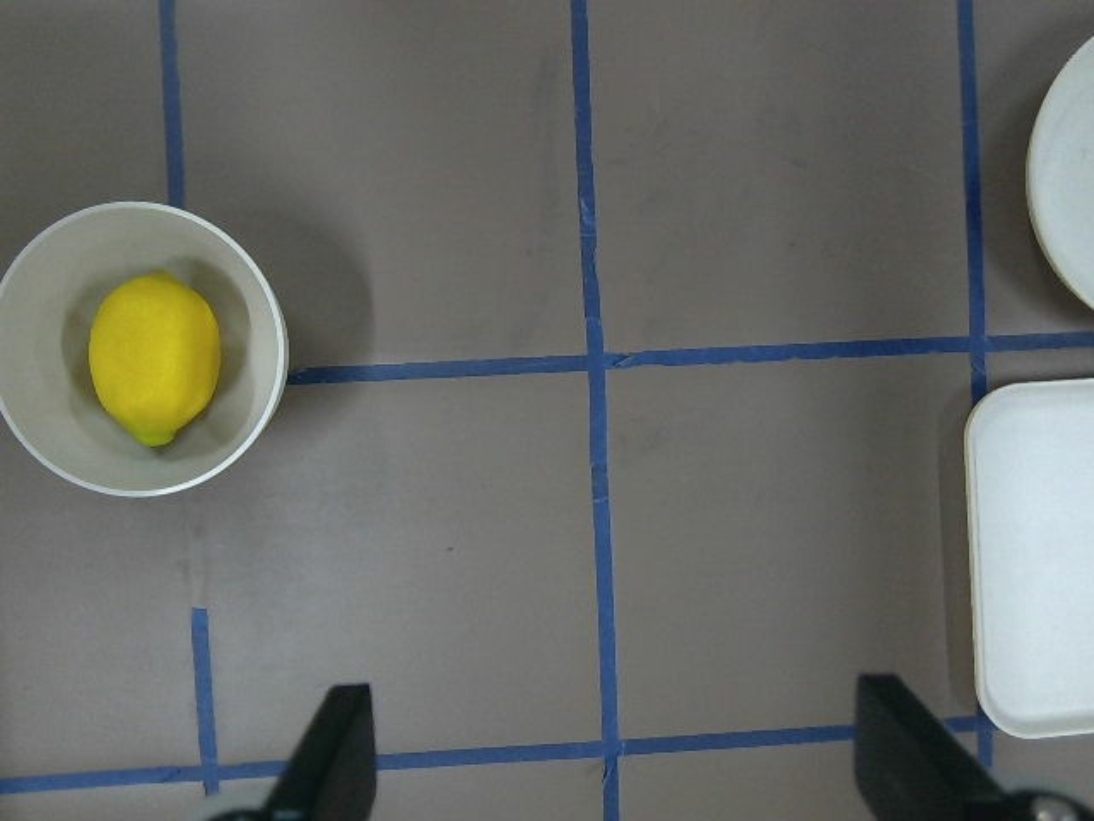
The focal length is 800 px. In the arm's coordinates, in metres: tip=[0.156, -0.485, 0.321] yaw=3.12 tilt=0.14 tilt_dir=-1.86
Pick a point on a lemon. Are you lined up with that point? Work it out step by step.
Lemon: at (154, 351)
Where the gripper would land: (553, 519)
Offset right in the image ≈ -0.208 m
Offset up in the image ≈ 0.101 m
Image right, in the arm's axes = (cos(yaw), sin(yaw)) = (cos(3.12), sin(3.12)) = (-1.000, 0.022)
Image up, in the arm's axes = (-sin(yaw), cos(yaw)) = (-0.022, -1.000)
Move = offset right × image right + offset up × image up = -0.208 × (-1.000, 0.022) + 0.101 × (-0.022, -1.000) = (0.206, -0.106) m
New position = tip + move = (0.156, -0.485) + (0.206, -0.106) = (0.362, -0.591) m
Distance to move = √(0.206² + (-0.106)²) = 0.232 m
Lined up (within 0.02 m)? 0.232 ≥ 0.02, so no
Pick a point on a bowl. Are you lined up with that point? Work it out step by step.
Bowl: at (55, 286)
Where the gripper would land: (553, 519)
Offset right in the image ≈ -0.266 m
Offset up in the image ≈ 0.137 m
Image right, in the arm's axes = (cos(yaw), sin(yaw)) = (cos(3.12), sin(3.12)) = (-1.000, 0.022)
Image up, in the arm's axes = (-sin(yaw), cos(yaw)) = (-0.022, -1.000)
Move = offset right × image right + offset up × image up = -0.266 × (-1.000, 0.022) + 0.137 × (-0.022, -1.000) = (0.263, -0.143) m
New position = tip + move = (0.156, -0.485) + (0.263, -0.143) = (0.419, -0.628) m
Distance to move = √(0.263² + (-0.143)²) = 0.299 m
Lined up (within 0.02 m)? 0.299 ≥ 0.02, so no
